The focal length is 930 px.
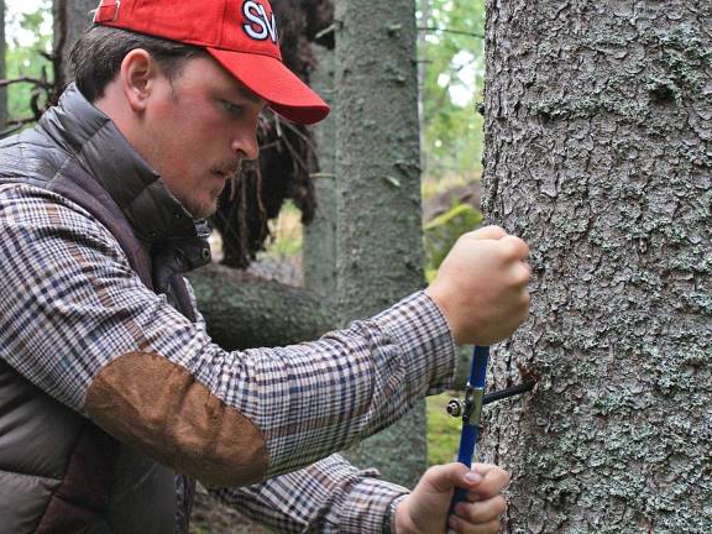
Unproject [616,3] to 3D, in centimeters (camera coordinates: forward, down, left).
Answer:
(173, -49, -48)

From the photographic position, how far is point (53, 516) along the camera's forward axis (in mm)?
1663

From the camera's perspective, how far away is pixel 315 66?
676 centimetres

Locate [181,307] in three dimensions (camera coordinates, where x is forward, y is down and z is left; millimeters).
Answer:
(2140, 92, 402)

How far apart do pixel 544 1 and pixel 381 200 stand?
3.29 metres

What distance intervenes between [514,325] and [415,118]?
152 inches

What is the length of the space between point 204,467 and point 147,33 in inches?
34.5

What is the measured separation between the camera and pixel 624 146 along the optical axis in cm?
172

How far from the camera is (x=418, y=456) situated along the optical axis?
508 cm

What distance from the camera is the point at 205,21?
6.02ft

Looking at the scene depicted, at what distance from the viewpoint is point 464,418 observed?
5.68 feet

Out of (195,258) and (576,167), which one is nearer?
(576,167)

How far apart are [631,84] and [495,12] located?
0.38 m

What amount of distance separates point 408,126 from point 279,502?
322cm

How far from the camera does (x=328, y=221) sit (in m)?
8.66

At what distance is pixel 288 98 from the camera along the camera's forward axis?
185 cm

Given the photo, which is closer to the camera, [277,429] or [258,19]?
[277,429]

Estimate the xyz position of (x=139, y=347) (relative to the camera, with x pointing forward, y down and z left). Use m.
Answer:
(1.54, 0.13, 0.36)

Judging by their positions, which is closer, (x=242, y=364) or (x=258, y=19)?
(x=242, y=364)

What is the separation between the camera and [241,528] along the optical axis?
5.77 m

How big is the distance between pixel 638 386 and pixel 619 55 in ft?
2.00
